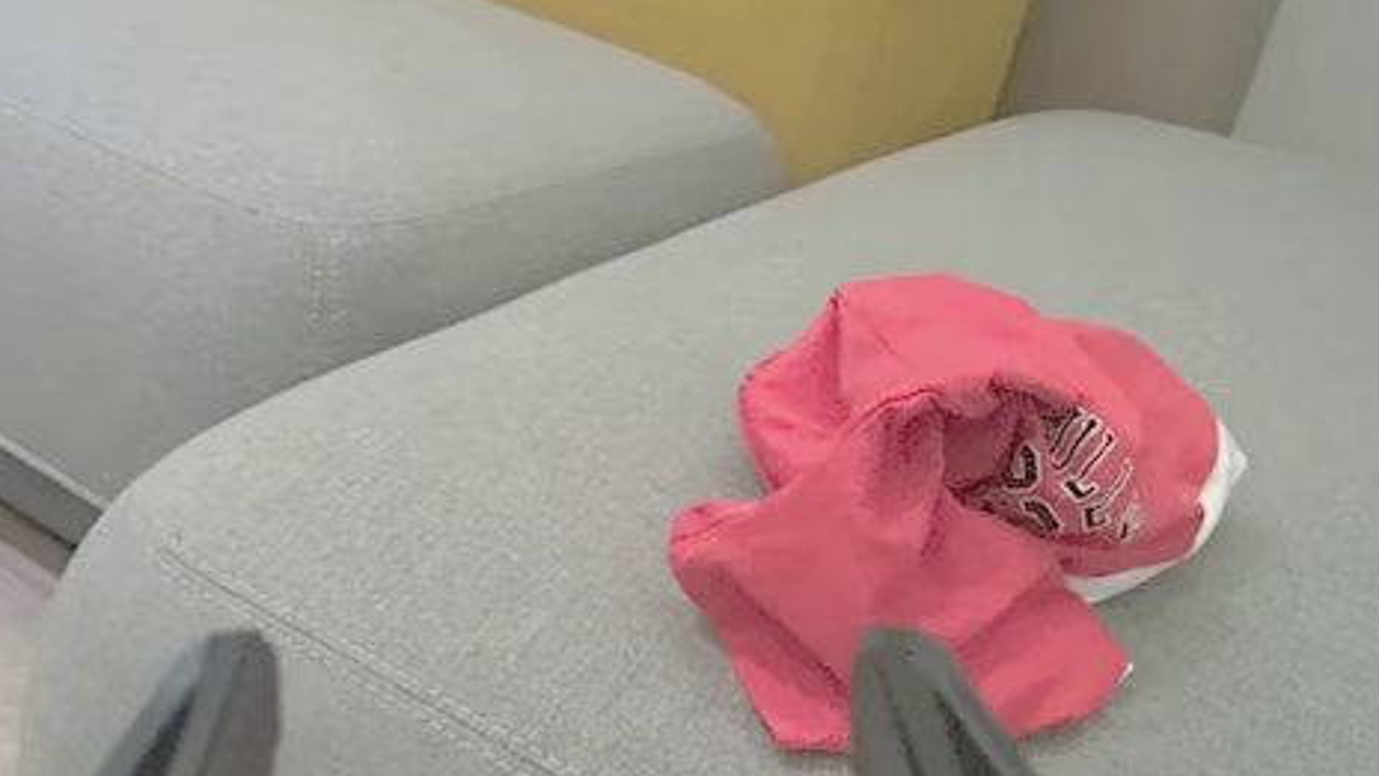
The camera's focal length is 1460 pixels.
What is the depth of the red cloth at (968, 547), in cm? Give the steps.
Actual span ~ 12.1 cm
Edges: (747, 439), (1089, 606)
Span in pixels = sqrt((1089 - 747)**2 + (606 - 439)**2) = 381 px
Distance from the camera = focal length * actual span / span in pixels = 1460 * 12.1 / 381 = 46.4 cm
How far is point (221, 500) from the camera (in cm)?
52.7
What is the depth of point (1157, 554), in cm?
47.4
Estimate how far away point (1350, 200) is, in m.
1.111
